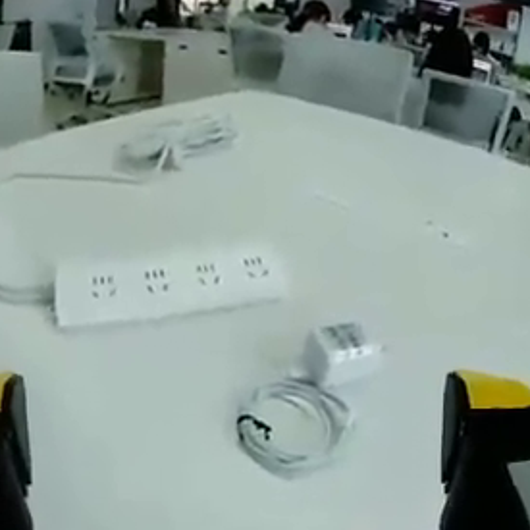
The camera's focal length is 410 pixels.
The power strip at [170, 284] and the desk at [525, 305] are thirty-eight centimetres apart.
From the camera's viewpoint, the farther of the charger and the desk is the desk.
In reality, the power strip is five centimetres wide.
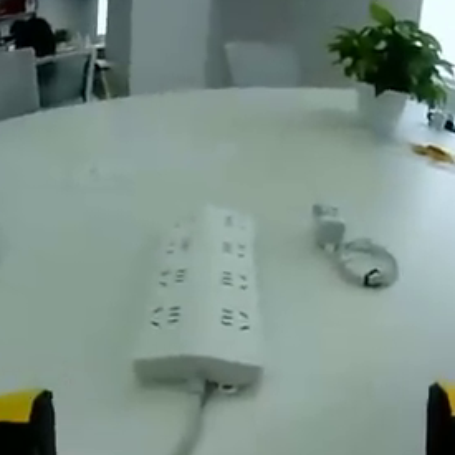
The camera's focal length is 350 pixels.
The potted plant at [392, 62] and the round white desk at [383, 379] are eighty centimetres apart.
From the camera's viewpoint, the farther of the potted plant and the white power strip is the potted plant.
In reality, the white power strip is nine centimetres wide.
